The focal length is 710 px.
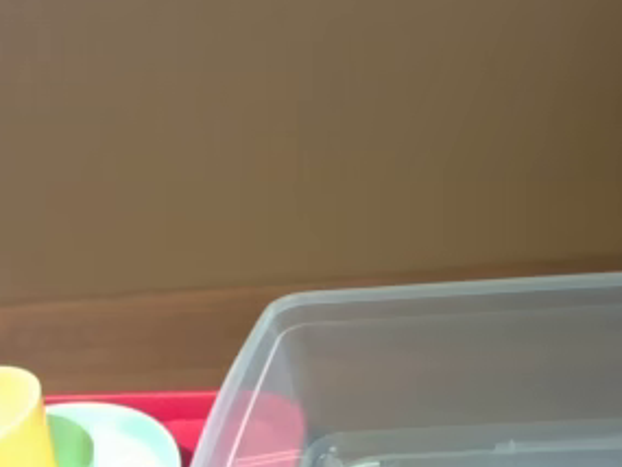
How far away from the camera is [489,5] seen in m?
0.53

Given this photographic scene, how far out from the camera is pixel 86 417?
1.409 ft

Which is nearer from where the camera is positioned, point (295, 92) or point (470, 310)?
point (470, 310)

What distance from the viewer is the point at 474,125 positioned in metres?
0.56

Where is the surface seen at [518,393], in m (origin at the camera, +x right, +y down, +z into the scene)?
(0.109, 0.084, 0.358)

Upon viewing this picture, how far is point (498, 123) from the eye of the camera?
56.2cm

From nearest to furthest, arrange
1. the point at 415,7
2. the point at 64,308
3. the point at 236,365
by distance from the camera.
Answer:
the point at 236,365
the point at 415,7
the point at 64,308

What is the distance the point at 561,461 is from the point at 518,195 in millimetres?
279

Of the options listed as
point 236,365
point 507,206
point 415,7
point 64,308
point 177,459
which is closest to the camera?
point 236,365

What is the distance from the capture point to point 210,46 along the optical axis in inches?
22.46

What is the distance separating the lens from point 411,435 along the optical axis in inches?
14.88

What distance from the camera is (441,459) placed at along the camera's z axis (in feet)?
1.21

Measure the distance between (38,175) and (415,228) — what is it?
0.32 meters

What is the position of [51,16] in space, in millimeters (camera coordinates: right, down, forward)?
(-195, -164, 577)

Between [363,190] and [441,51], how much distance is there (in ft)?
0.42

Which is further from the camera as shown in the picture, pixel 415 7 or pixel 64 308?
pixel 64 308

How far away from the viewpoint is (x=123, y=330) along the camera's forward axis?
0.59 meters

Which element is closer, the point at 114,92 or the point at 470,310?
the point at 470,310

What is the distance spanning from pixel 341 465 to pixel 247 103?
31.4cm

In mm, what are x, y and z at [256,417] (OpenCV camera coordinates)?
(-22, 78, 299)

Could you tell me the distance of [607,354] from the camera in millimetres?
339

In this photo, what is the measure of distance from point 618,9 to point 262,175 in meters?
0.31

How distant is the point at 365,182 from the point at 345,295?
10.02 inches
